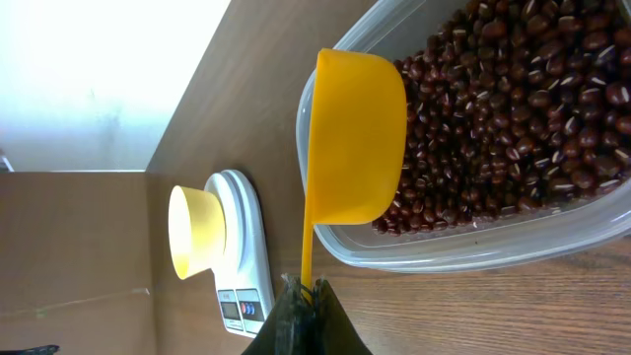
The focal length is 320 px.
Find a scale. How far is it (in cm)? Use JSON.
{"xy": [220, 246], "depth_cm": 39.3}
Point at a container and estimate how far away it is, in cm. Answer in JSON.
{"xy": [550, 233], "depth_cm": 9.6}
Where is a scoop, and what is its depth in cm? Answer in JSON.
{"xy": [358, 108], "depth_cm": 10.3}
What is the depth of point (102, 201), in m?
1.059
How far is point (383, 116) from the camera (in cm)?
10.5
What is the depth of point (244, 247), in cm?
38.6
